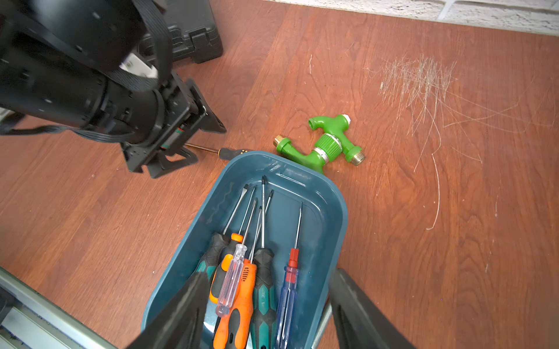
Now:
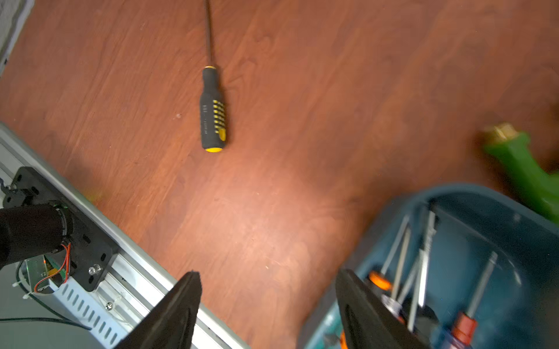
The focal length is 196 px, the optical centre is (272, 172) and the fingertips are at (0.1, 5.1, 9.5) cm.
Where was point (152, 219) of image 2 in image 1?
[55, 261]
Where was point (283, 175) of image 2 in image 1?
[167, 196]
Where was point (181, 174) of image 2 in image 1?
[89, 216]
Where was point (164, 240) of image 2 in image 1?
[65, 277]
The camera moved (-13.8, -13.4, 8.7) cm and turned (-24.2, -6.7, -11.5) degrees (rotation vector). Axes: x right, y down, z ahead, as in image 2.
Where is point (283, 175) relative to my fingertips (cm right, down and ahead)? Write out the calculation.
Same point in image 1: (167, 196)
Lens distortion: small
Corrected for the turn = (167, 196) rotated by (24.2, 6.7, 11.5) degrees = (196, 93)
Shift in x = 196 - 283 = -87 px
Pixels from centre = 196 - 272 = -76 px
Depth = (focal length × move right - pixels from centre × move ahead) / shift = (196 × (-13.8) - (-76) × 8.7) / (-87) = (-2704.8 - (-661.2)) / (-87) = -2043.6 / (-87) = 23.5 cm
Right of the camera = (x - centre x) × depth / focal length = (283 - 272) × 23.5 / 196 = 1.3 cm
Down from the camera = (y - centre y) × depth / focal length = (175 - 172) × 23.5 / 196 = 0.4 cm
Offset = (right, down, depth) - fingertips = (1.3, 0.4, 23.5) - (0.1, 5.1, 9.5) = (1.2, -4.7, 14.0) cm
Between the fingers? no
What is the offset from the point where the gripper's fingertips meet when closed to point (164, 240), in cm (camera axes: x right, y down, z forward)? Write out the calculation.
Same point in image 1: (65, 277)
Lens distortion: small
Corrected for the turn = (65, 277) rotated by (24.2, 6.7, 11.5) degrees = (115, 148)
Shift in y = 148 - 240 = -92 px
Pixels from centre = 148 - 172 = -24 px
Depth = (focal length × move down - pixels from centre × move ahead) / shift = (196 × (-13.4) - (-24) × 8.7) / (-92) = (-2626.4 - (-208.8)) / (-92) = -2417.6 / (-92) = 26.3 cm
Right of the camera ≈ -14.5 cm
Down from the camera ≈ 8.4 cm
Offset = (right, down, depth) - fingertips = (-14.5, 8.4, 26.3) - (0.1, 5.1, 9.5) = (-14.6, 3.3, 16.8) cm
Between the fingers? no
